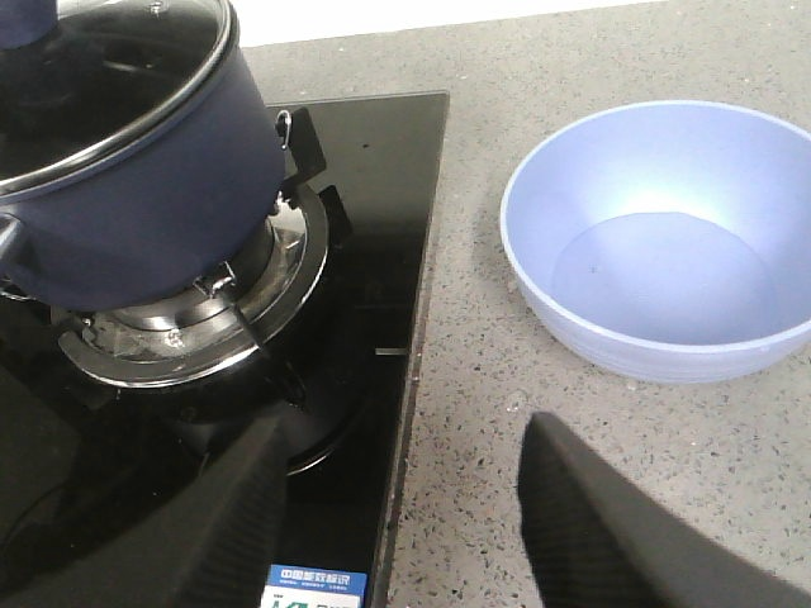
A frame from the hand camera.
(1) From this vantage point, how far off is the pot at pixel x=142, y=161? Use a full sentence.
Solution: From where the picture was taken, the pot at pixel x=142, y=161 is about 25.1 centimeters away.
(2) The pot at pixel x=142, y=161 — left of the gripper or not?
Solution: Yep.
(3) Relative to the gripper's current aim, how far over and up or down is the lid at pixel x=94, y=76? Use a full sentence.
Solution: The end effector points straight at the lid at pixel x=94, y=76 after shifting 12.9 centimeters left and 6.3 centimeters up.
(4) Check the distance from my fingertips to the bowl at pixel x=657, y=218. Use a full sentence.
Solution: The distance separating the bowl at pixel x=657, y=218 from the fingertips is 27.5 centimeters.
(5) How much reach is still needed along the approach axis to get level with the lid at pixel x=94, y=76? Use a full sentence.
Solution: To be level with the lid at pixel x=94, y=76, the gripper must still advance 17.8 centimeters.
